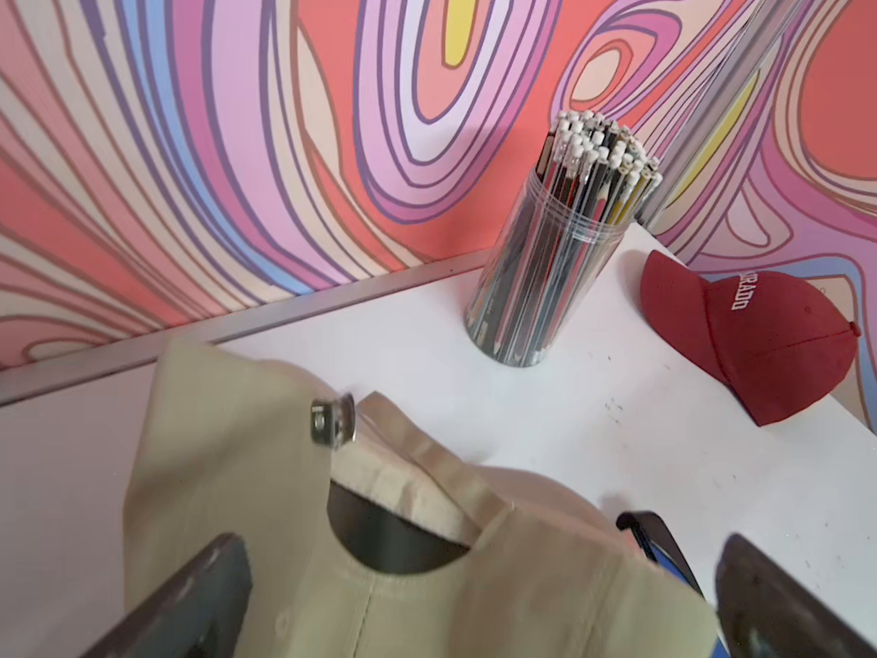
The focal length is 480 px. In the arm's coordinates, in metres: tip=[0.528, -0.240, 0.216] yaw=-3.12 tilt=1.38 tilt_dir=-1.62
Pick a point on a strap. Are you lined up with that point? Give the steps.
Strap: pixel (450, 471)
Going straight down, the gripper lands: below the image
Offset right in the image ≈ 0.034 m
Offset up in the image ≈ 0.099 m
Image right, in the arm's axes = (cos(yaw), sin(yaw)) = (cos(-3.12), sin(-3.12)) = (-1.000, -0.022)
Image up, in the arm's axes = (-sin(yaw), cos(yaw)) = (0.022, -1.000)
Move = offset right × image right + offset up × image up = 0.034 × (-1.000, -0.022) + 0.099 × (0.022, -1.000) = (-0.032, -0.100) m
Goal = tip + move = (0.528, -0.240) + (-0.032, -0.100) = (0.496, -0.340) m
Distance to move = √((-0.032)² + (-0.100)²) = 0.105 m
Lined up (within 0.02 m)? 0.105 ≥ 0.02, so no
